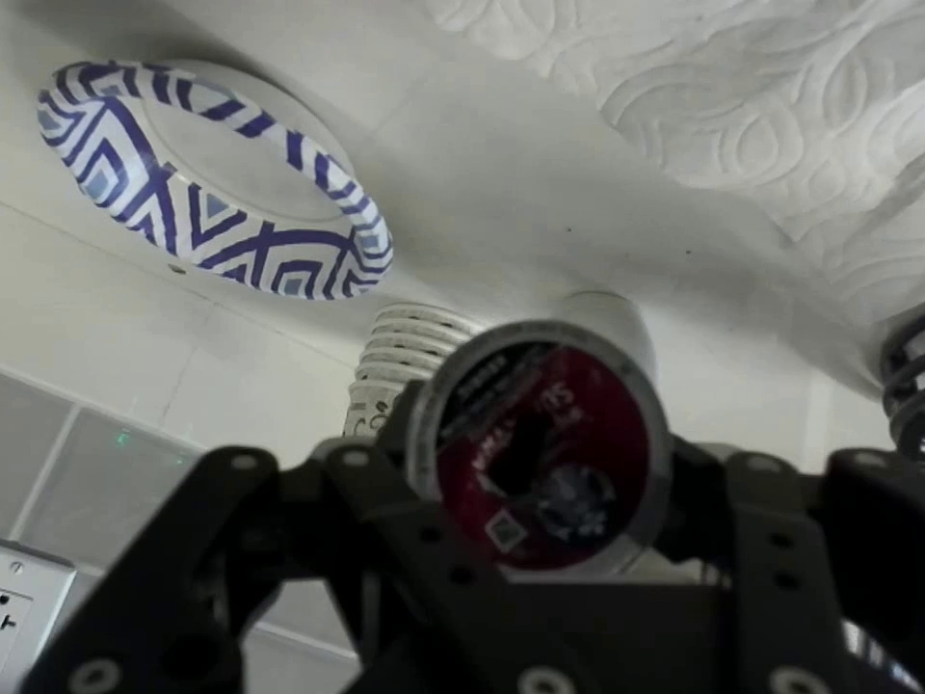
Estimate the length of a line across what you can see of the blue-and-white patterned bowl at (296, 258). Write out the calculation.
Actual size ≈ 14.3 cm
Edges: (53, 80), (377, 281)
Size in pixels = √((377 − 53)² + (281 − 80)²) = 381 px
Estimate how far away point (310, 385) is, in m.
0.557
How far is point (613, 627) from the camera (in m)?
0.087
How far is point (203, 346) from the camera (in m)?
0.527
